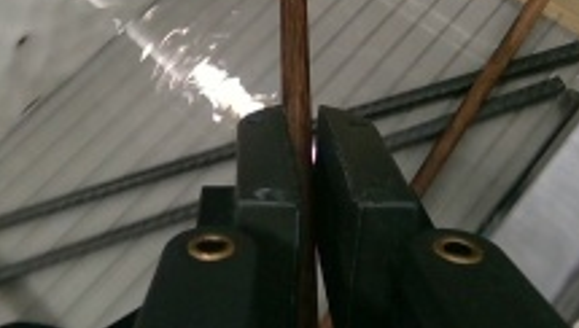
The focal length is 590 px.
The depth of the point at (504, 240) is 20.4 centimetres.
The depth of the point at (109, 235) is 20.2 centimetres.
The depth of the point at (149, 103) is 22.1 centimetres.
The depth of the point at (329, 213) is 8.9 centimetres.
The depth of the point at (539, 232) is 20.5 centimetres.
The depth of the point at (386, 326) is 8.0 centimetres.
